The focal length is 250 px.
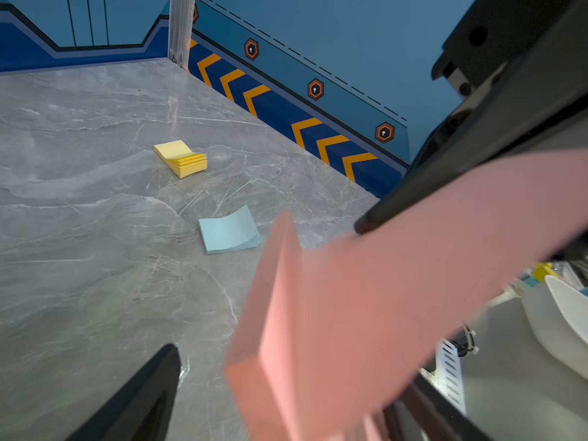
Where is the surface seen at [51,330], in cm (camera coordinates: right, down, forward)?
(-21.8, 9.3, 20.9)

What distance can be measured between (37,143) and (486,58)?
486 mm

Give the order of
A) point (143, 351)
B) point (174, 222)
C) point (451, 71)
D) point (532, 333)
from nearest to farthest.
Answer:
point (451, 71) → point (143, 351) → point (174, 222) → point (532, 333)

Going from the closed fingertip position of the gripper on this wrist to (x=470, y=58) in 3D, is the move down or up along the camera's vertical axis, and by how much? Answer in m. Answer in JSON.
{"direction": "up", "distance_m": 0.117}

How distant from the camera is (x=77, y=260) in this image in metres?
0.253

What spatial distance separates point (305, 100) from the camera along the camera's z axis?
0.642 m

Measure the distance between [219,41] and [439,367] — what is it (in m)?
0.820

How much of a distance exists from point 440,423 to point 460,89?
132 mm

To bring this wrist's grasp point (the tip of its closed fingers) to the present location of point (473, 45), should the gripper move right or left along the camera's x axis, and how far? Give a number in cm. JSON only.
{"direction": "right", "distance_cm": 8.4}

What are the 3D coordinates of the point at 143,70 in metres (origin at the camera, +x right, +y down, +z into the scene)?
(-0.353, -0.329, 0.551)

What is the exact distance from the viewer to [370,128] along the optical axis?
2.017ft

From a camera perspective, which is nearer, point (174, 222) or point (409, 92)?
point (174, 222)

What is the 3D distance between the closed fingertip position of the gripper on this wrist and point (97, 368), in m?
0.215

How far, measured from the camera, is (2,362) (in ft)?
0.608

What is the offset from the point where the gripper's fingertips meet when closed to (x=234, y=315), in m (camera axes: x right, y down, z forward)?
(-0.065, 0.056, 0.193)

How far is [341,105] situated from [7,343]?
66.0 cm

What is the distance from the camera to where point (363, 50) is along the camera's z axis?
0.543 metres

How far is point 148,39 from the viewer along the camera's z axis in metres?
0.612

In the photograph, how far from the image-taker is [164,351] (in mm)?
83

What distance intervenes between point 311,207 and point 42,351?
399 millimetres

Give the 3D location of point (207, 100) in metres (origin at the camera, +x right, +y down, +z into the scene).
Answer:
(-0.213, -0.275, 0.585)

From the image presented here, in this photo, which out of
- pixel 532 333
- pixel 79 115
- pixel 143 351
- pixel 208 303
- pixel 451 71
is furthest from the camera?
pixel 532 333

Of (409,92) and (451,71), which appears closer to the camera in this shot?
(451,71)

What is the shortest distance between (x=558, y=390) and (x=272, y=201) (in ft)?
1.839

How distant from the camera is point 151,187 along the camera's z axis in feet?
1.160

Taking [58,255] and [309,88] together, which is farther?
[309,88]

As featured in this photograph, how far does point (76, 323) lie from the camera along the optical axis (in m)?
0.221
